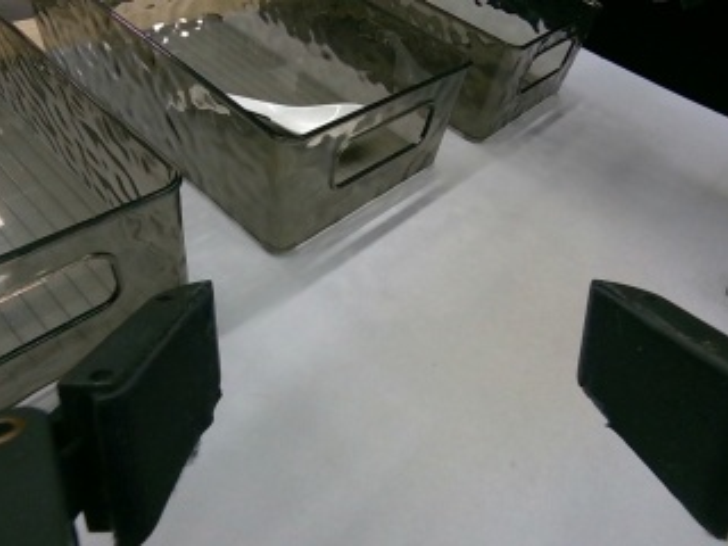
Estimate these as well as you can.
Query: Can you tell how far the spot at pixel (356, 513) is from the camera? Measure in millimeters. No need to be exact. Just the number.
Result: 192
Query: 200mm — is the spot at pixel (524, 212) closer than that to the camera?
Result: Nope
Query: From the camera's viewpoint, is the spot at pixel (149, 240) closer in than the spot at pixel (196, 296)?
Result: Nope
Query: Can you tell how far the spot at pixel (465, 428) is from the camera? Measure in millimeters. No need to be exact. Just the number.
Result: 223
Query: If I drew a straight line from the spot at pixel (356, 513) to the spot at pixel (465, 428), how long would it be? Measure in millimeters. No need to be exact. Just the number.
Result: 63
